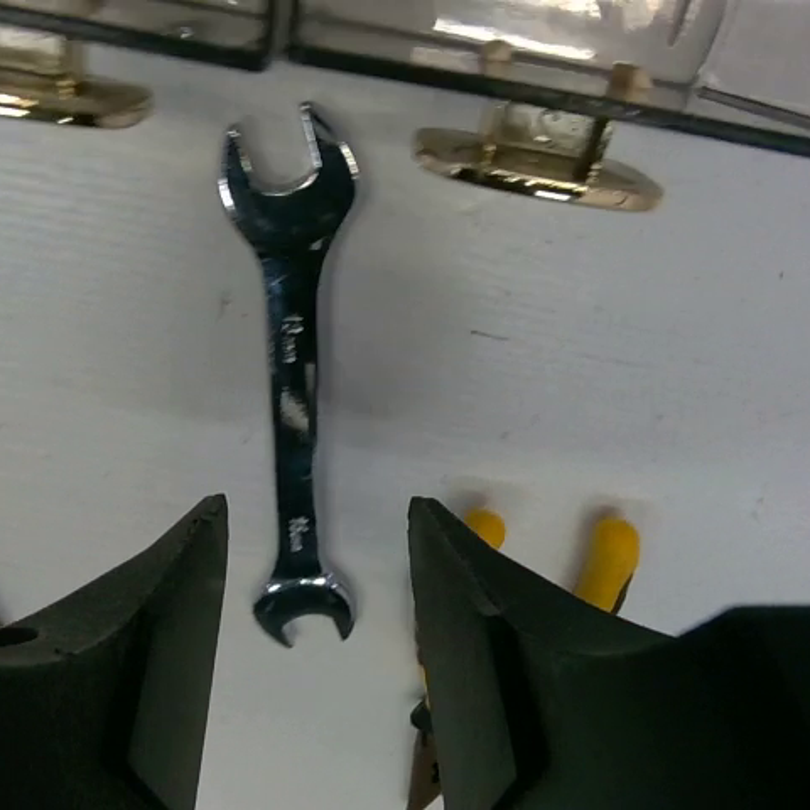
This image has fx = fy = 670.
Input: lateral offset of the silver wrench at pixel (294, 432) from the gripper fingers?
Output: left by 5 millimetres
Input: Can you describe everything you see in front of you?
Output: A shiny double open-ended wrench lies on a pale surface, between my two dark gripper fingers and a clear container with gold-coloured metal fittings along the top. At the lower right, yellow-ended objects are partly hidden behind one of the fingers.
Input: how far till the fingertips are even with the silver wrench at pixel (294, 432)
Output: 25 millimetres
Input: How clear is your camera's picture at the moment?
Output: It is slightly soft and grainy, with bright reflections on the shiny parts, but the main shapes are easy to make out.
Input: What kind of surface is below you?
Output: A flat, whitish-grey surface with small marks.
